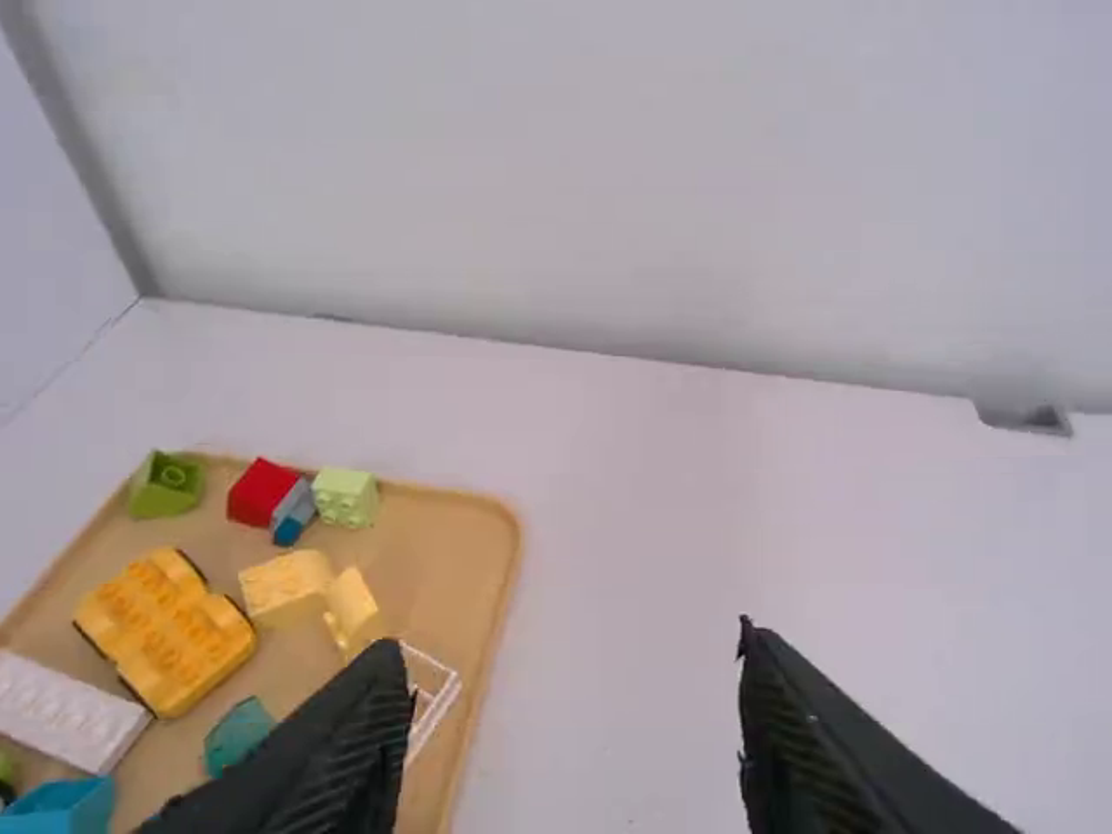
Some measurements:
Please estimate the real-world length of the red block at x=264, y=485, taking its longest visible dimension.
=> 4.1 cm
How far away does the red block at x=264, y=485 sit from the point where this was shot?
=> 42.0 cm
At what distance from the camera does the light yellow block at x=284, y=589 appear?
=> 36.9 cm
